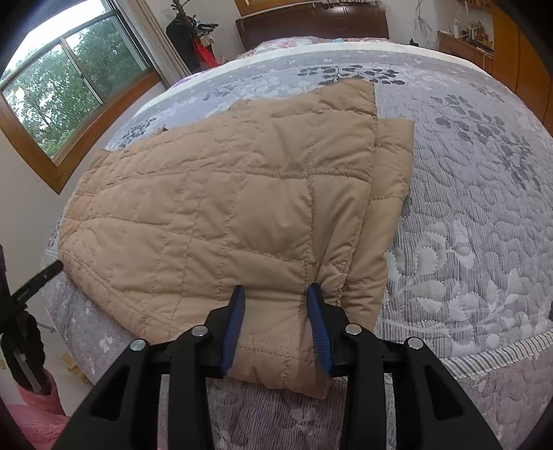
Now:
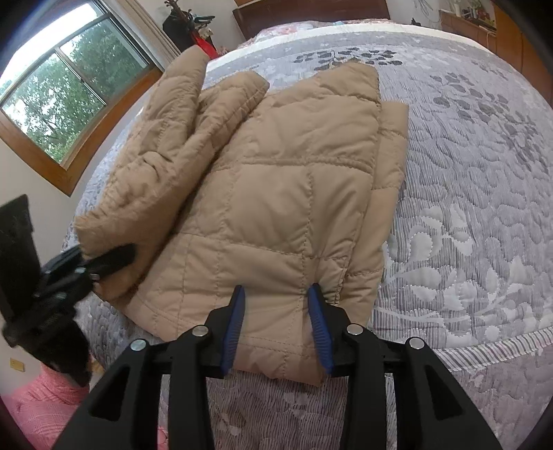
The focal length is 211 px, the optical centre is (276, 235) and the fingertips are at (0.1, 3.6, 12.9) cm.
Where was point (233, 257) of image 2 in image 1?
[237, 263]
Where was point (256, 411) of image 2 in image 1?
[260, 428]
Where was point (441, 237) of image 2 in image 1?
[446, 251]
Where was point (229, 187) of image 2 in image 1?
[233, 194]
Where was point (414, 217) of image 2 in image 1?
[420, 232]
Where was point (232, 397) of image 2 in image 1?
[233, 414]
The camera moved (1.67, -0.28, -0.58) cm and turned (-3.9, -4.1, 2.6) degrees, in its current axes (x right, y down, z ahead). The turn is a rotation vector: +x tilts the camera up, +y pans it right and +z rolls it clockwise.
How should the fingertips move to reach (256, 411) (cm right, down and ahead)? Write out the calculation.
Match in image 1: (260, 428)
Lens distortion: too large to triangulate
Estimated depth ≈ 11.1 cm
Right of the camera ≈ -1.5 cm
Down from the camera ≈ 12.5 cm
From the fingertips = (right, down, depth) - fingertips = (-1.5, 12.5, 11.1) - (0.1, 3.6, 12.9) = (-1.6, 8.9, -1.8) cm
Would closing now pinch that exact spot? no
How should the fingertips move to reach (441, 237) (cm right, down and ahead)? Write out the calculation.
Match in image 1: (446, 251)
Lens distortion: too large to triangulate
Estimated depth ≈ 11.4 cm
Right of the camera ≈ 11.5 cm
Down from the camera ≈ 0.1 cm
From the fingertips = (right, down, depth) - fingertips = (11.5, 0.1, 11.4) - (0.1, 3.6, 12.9) = (11.4, -3.5, -1.5) cm
Would closing now pinch that exact spot? no
